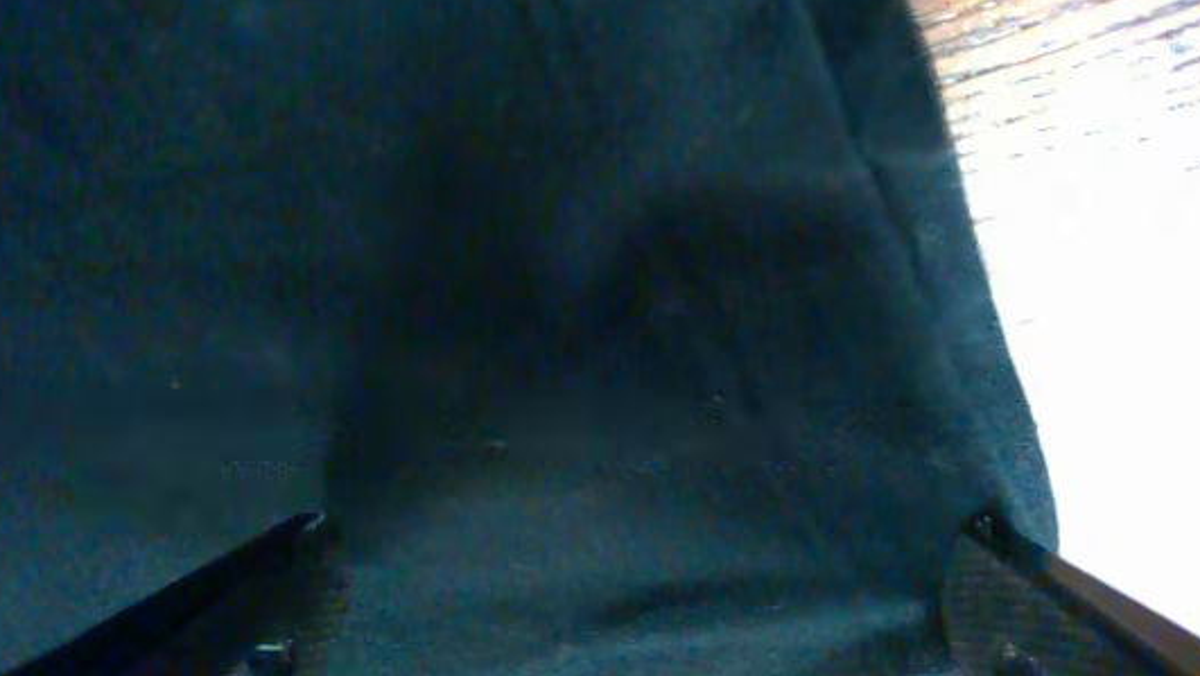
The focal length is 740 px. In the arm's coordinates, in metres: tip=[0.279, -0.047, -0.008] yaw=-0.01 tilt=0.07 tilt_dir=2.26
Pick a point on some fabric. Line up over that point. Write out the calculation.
Fabric: at (455, 240)
Where the gripper would land: (646, 544)
Error right in the image ≈ -0.021 m
Error up in the image ≈ 0.042 m
Image right, in the arm's axes = (cos(yaw), sin(yaw)) = (cos(-0.01), sin(-0.01)) = (1.000, -0.010)
Image up, in the arm's axes = (-sin(yaw), cos(yaw)) = (0.010, 1.000)
Move = error right * image right + error up * image up = -0.021 * (1.000, -0.010) + 0.042 * (0.010, 1.000) = (-0.021, 0.042) m
New position = tip + move = (0.279, -0.047) + (-0.021, 0.042) = (0.258, -0.005) m
Distance to move = sqrt((-0.021)^2 + 0.042^2) = 0.047 m
Already lined up (within 0.02 m)? 0.047 >= 0.02, so no
